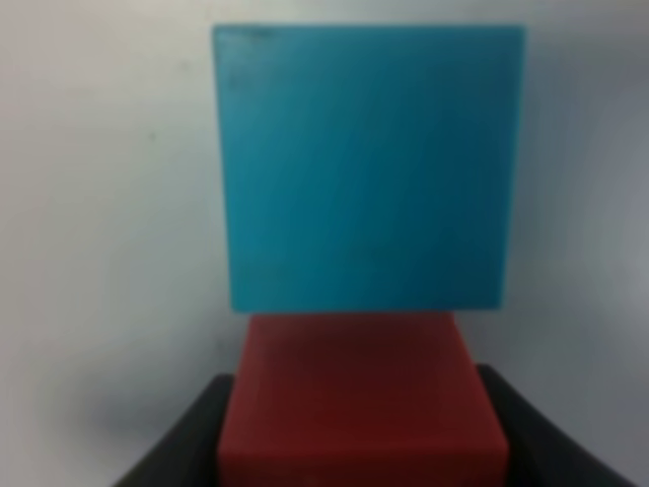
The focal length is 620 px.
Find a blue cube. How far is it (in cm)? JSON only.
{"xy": [367, 167], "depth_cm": 8.6}
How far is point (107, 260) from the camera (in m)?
0.131
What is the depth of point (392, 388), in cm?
10.1
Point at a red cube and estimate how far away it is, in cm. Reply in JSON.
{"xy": [360, 391], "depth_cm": 10.0}
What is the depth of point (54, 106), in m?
0.119
